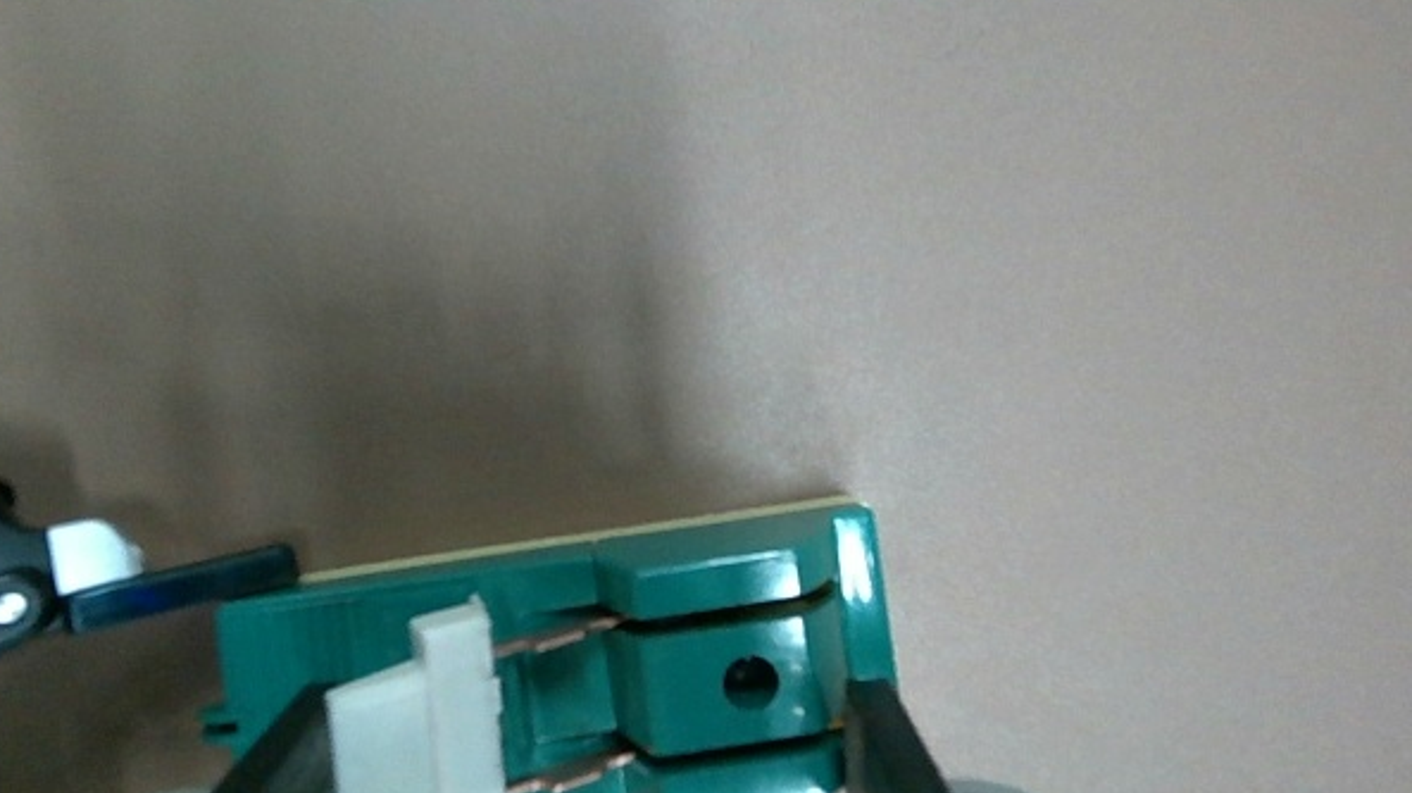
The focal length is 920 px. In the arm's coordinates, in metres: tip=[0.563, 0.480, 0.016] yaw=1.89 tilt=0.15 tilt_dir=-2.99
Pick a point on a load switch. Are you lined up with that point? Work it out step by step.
Load switch: pixel (720, 684)
Where the gripper would land: (595, 722)
Error right in the picture: about 0.020 m
Error up in the picture: about 0.011 m
Picture right, in the arm's axes = (cos(yaw), sin(yaw)) = (cos(1.89), sin(1.89)) = (-0.314, 0.949)
Picture up, in the arm's axes = (-sin(yaw), cos(yaw)) = (-0.949, -0.314)
Move = error right * picture right + error up * picture up = 0.020 * (-0.314, 0.949) + 0.011 * (-0.949, -0.314) = (-0.017, 0.016) m
New position = tip + move = (0.563, 0.480) + (-0.017, 0.016) = (0.546, 0.496) m
Distance to move = sqrt((-0.017)^2 + 0.016^2) = 0.023 m
Lined up (within 0.02 m)? 0.023 >= 0.02, so no
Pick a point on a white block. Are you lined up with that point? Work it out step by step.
White block: pixel (422, 727)
Where the gripper would land: (595, 722)
Error right in the picture: about -0.026 m
Error up in the picture: about 0.008 m
Picture right, in the arm's axes = (cos(yaw), sin(yaw)) = (cos(1.89), sin(1.89)) = (-0.314, 0.949)
Picture up, in the arm's axes = (-sin(yaw), cos(yaw)) = (-0.949, -0.314)
Move = error right * picture right + error up * picture up = -0.026 * (-0.314, 0.949) + 0.008 * (-0.949, -0.314) = (0.001, -0.027) m
New position = tip + move = (0.563, 0.480) + (0.001, -0.027) = (0.564, 0.453) m
Distance to move = sqrt(0.001^2 + (-0.027)^2) = 0.027 m
Lined up (within 0.02 m)? 0.027 >= 0.02, so no
